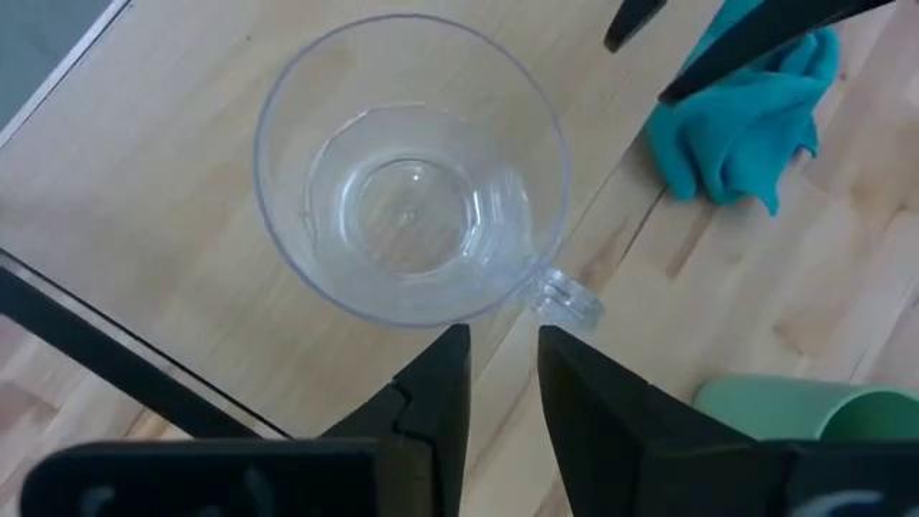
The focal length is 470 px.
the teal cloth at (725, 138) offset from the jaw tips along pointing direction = 0.229 m
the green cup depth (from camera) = 0.264 m
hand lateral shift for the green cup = right: 0.169 m
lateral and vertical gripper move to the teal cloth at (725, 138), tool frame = right: 0.168 m, up: 0.028 m
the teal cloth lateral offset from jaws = right: 0.168 m
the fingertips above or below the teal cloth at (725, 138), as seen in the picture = below
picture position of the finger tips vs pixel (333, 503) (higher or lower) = higher
